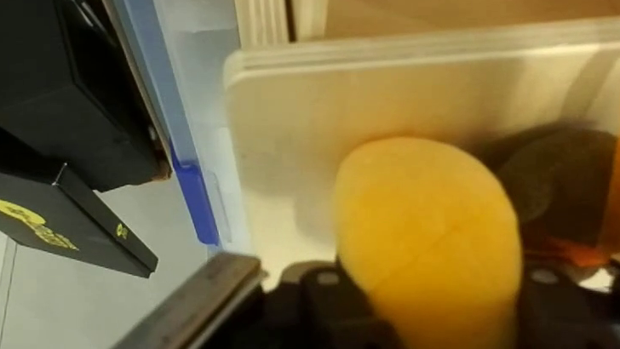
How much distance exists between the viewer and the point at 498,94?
5.98 inches

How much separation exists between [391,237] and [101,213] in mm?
429

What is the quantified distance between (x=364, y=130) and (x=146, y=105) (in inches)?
14.45

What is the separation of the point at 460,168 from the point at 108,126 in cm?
34.2

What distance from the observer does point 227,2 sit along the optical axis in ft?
0.871

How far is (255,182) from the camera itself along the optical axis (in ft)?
0.577

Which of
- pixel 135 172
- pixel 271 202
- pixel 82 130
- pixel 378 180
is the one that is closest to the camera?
pixel 378 180

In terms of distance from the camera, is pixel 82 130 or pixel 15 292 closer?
pixel 82 130

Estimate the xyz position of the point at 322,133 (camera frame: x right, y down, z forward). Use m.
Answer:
(0.003, -0.011, 0.160)

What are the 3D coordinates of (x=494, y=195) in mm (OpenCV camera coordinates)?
(40, 5, 136)

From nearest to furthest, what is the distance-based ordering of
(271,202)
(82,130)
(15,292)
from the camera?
(271,202) < (82,130) < (15,292)

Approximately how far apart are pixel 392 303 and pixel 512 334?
0.078ft

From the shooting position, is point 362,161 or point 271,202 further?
point 271,202

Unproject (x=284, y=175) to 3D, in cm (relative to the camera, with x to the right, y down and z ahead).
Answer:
(-0.7, 0.0, 17.4)

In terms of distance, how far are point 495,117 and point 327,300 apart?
2.75 inches

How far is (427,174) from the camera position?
0.137 metres

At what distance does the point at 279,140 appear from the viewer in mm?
161

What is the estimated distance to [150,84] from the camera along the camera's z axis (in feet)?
1.040

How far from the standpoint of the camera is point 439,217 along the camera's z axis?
0.129 metres

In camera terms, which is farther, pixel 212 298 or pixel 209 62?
pixel 209 62

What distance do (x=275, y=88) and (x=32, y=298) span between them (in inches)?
54.21

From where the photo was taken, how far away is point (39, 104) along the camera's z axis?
1.228 ft

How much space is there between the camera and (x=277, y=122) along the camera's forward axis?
0.508ft
